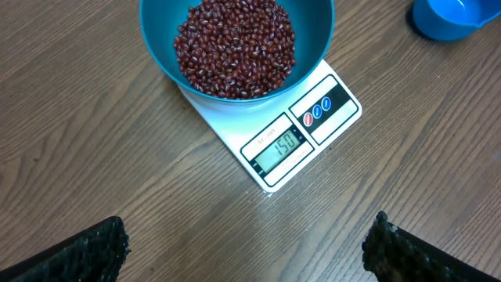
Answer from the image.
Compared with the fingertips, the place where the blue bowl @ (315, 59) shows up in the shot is higher.
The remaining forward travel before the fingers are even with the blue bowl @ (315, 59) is 164 millimeters.
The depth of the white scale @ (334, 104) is 296 millimeters.
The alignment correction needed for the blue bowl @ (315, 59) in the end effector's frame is 57 millimeters to the right and 39 millimeters up.
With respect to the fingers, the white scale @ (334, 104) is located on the right.
